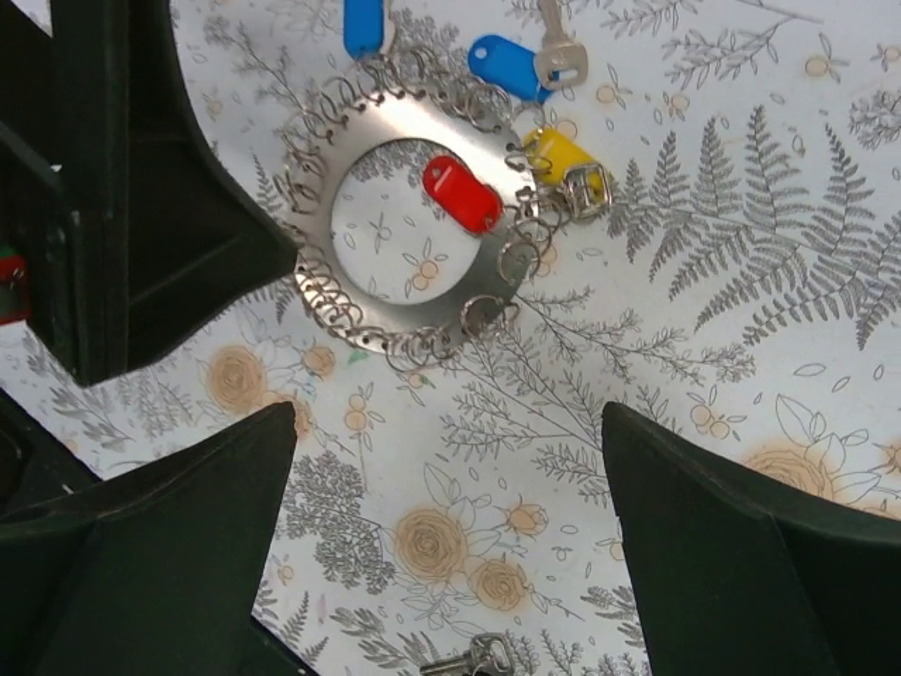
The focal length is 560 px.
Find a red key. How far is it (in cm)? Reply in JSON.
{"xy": [462, 195], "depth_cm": 27.6}
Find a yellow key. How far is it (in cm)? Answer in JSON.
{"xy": [563, 155], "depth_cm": 26.5}
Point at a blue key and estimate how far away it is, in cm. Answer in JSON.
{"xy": [363, 21], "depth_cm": 28.8}
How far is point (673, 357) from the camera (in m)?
0.258
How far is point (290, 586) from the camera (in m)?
0.321
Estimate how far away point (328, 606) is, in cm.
31.4
